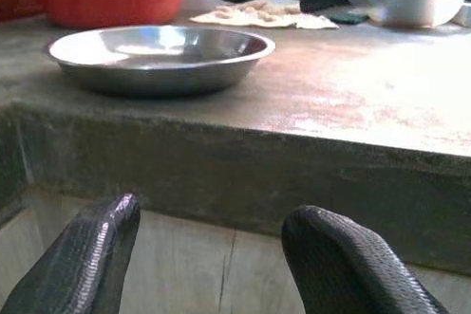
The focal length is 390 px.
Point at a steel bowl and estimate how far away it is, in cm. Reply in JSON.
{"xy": [158, 70], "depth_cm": 24.9}
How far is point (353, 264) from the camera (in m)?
0.070
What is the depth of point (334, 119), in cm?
24.9
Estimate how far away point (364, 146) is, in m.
0.214
